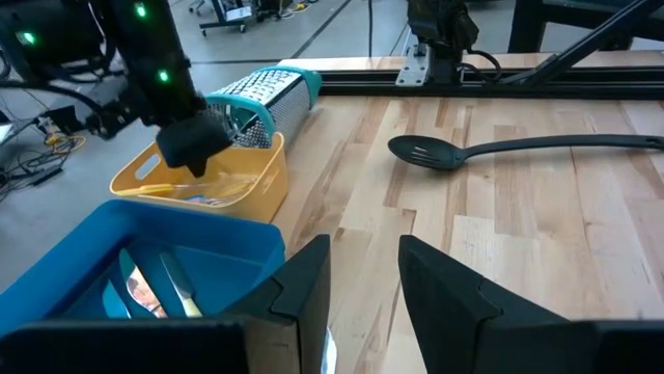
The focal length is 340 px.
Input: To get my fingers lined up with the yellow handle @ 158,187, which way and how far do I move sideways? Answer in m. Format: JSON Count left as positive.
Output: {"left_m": 0.262}
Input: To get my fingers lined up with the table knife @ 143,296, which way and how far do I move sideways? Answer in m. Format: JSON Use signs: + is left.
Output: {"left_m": 0.221}
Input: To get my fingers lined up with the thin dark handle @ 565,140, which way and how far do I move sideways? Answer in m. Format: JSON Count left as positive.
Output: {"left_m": -0.286}
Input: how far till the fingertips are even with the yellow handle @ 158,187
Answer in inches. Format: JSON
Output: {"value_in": 13.8}
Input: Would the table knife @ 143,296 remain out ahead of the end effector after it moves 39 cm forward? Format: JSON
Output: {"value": false}
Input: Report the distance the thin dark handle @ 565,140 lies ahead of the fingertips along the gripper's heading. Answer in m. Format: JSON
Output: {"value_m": 0.329}
